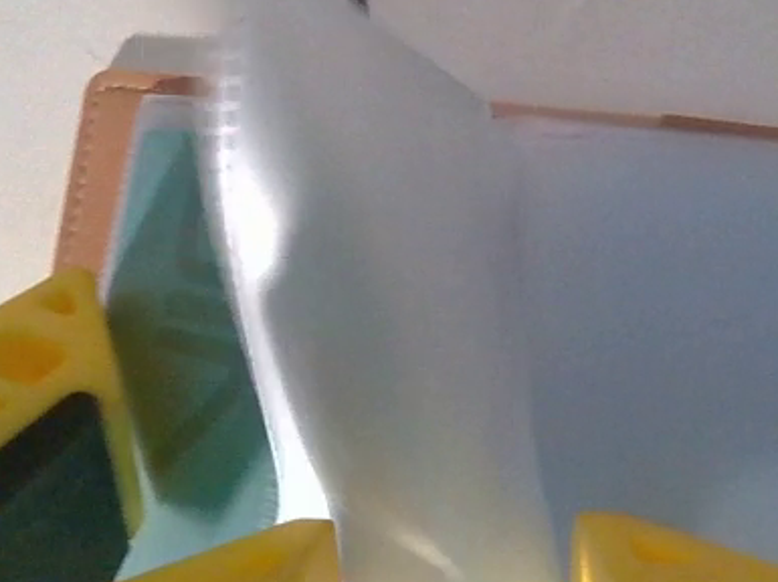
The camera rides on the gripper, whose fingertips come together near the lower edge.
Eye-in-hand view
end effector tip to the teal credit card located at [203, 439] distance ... 2.0 inches
